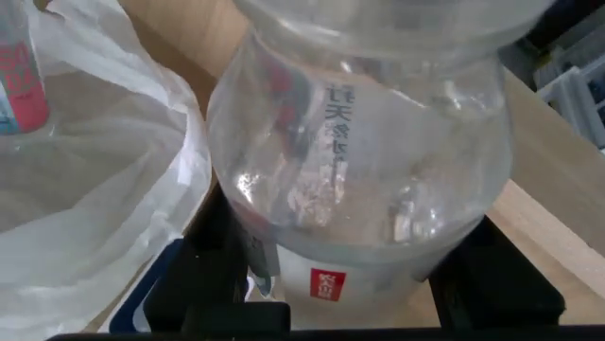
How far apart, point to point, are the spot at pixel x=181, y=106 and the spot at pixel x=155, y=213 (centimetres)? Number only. 13.3
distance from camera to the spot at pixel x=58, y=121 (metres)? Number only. 0.333
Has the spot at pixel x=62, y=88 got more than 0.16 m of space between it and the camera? yes
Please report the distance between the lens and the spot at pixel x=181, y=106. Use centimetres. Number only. 37.2
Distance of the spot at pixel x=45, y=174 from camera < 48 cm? yes
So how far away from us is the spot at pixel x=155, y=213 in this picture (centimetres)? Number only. 31.4
